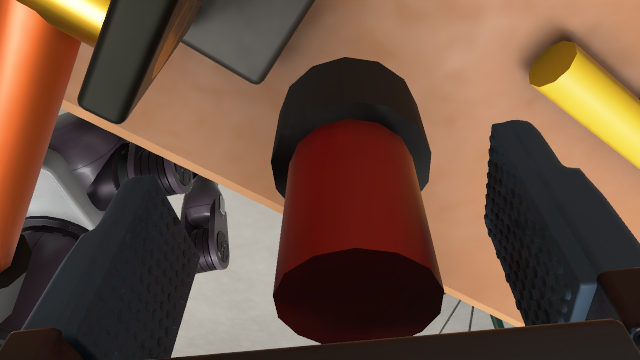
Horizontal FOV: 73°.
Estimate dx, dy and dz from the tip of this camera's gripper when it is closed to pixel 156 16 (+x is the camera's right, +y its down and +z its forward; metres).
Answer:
(-0.053, -0.057, 0.002)

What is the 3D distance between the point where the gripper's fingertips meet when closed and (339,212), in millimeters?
34

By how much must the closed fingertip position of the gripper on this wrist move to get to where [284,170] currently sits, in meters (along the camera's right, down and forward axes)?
(-0.013, -0.009, 0.008)

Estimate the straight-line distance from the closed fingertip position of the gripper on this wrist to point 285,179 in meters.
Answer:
0.018

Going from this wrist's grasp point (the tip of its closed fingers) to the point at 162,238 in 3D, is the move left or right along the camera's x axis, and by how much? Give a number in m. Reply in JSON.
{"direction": "left", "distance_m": 0.048}

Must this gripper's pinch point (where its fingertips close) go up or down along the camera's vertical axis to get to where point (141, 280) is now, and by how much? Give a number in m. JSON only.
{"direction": "down", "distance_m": 0.020}

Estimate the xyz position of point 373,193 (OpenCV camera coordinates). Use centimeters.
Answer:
(1.3, 0.3, 10.2)

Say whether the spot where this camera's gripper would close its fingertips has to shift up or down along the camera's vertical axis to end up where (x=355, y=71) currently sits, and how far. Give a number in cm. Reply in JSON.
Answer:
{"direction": "up", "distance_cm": 4.1}

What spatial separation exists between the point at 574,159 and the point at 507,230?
0.261 metres

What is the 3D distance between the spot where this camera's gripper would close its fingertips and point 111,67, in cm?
8.6

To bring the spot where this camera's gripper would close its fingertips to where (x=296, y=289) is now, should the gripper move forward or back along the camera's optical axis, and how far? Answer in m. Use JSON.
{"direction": "back", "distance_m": 0.034}

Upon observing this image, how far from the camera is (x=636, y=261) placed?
7.4 cm

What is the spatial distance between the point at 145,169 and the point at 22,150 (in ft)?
1.912

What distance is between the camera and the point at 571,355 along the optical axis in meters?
0.058

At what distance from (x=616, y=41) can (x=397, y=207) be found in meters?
0.252

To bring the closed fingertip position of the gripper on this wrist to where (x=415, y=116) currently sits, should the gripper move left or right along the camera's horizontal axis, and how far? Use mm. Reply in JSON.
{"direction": "right", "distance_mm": 28}

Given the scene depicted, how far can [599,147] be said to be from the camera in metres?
0.318

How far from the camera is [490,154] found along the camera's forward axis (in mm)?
115

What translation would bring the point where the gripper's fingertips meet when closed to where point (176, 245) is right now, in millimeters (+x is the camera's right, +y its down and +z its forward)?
(-46, 15, 2)

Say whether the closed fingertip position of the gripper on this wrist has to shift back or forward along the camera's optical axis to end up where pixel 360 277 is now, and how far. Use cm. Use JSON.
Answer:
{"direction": "back", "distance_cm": 3.7}
